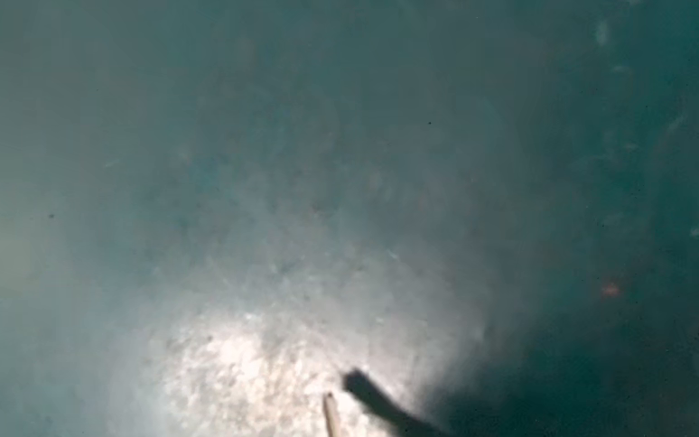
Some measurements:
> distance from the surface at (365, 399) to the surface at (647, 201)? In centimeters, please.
5.9
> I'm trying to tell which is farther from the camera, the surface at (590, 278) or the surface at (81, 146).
surface at (81, 146)
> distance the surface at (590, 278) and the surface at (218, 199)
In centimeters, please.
7.0
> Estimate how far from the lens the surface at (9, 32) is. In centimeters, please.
13.7
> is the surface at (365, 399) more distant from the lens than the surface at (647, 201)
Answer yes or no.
yes
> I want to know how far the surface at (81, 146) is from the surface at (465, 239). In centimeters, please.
8.4
